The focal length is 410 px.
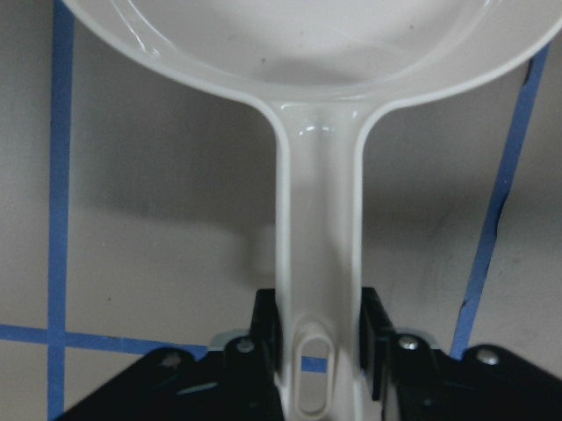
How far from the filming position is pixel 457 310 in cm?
24.4

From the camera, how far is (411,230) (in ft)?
0.76

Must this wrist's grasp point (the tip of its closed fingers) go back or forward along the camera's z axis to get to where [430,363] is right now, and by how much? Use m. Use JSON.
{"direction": "back", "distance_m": 0.059}

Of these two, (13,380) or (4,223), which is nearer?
(4,223)

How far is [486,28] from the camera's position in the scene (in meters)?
0.19

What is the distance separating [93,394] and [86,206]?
149 mm

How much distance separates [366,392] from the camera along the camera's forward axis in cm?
14.6

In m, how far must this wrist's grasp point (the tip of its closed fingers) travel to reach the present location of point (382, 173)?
0.10

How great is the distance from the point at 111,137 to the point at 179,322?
0.355ft

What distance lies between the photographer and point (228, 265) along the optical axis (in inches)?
9.01

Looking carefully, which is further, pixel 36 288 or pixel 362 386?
pixel 36 288

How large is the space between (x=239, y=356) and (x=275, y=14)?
15.6 cm

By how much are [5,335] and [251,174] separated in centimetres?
16.7

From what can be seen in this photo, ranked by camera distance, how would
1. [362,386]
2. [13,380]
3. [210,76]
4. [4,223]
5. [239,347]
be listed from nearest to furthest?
[239,347]
[362,386]
[210,76]
[4,223]
[13,380]

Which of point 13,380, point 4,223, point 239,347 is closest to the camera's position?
point 239,347

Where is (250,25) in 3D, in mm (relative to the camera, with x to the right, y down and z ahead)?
(-18, -86, 192)

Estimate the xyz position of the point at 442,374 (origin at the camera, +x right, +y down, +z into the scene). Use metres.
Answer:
(0.036, 0.038, 0.095)

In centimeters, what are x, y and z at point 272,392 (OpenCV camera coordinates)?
(-0.3, 3.7, 8.3)

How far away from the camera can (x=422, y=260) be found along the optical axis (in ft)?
0.77

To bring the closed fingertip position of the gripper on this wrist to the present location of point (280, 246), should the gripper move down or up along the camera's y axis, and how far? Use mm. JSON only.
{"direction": "up", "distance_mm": 26}

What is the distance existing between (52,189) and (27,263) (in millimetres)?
44

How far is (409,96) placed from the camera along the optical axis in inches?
6.06

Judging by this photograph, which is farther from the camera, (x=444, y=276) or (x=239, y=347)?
(x=444, y=276)

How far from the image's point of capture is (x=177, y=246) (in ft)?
0.74

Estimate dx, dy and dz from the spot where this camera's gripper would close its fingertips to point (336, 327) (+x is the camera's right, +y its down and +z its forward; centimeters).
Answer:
(0.6, 0.4, -1.1)

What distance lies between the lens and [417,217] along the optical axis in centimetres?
22.9

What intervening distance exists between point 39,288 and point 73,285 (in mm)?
18
